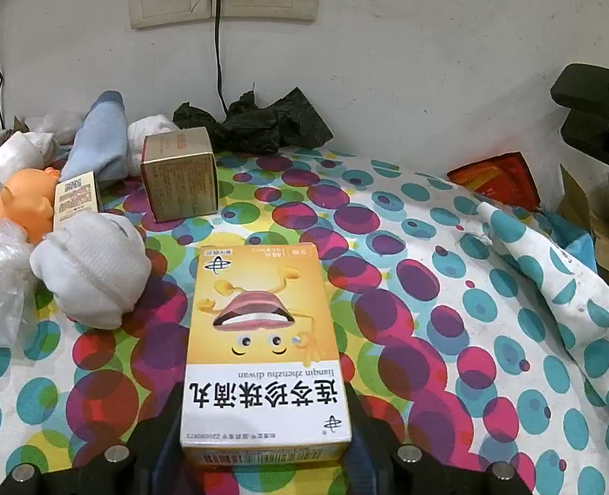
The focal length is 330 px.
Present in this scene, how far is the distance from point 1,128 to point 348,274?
55.6 centimetres

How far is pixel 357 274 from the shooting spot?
0.582ft

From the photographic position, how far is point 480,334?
0.155m

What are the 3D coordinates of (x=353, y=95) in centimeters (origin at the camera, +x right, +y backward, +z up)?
(4.4, -25.9, 13.0)

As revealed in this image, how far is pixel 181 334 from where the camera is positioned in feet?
0.452

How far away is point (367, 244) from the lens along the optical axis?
19.8cm

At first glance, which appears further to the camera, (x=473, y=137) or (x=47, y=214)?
(x=473, y=137)

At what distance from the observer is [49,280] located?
0.348ft

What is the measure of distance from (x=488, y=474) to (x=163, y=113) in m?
0.364

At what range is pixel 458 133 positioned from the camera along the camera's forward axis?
25.6 cm

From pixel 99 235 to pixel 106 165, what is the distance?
10.9 cm

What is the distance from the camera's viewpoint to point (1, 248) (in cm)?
11.7

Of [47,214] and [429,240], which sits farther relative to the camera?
[429,240]

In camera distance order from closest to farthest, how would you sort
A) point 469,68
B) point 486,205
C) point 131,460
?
point 131,460, point 486,205, point 469,68

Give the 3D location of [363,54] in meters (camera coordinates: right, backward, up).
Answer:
(0.052, -0.234, 0.158)

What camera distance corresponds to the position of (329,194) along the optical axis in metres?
0.235

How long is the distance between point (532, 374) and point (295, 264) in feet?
0.464

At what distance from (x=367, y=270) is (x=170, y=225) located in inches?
4.79

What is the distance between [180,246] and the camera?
181 mm

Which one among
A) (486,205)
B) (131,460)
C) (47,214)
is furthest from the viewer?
(486,205)

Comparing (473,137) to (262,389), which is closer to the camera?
(262,389)

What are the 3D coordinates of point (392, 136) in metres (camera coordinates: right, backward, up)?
(0.079, -0.275, 0.099)

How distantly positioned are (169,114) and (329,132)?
0.164 metres
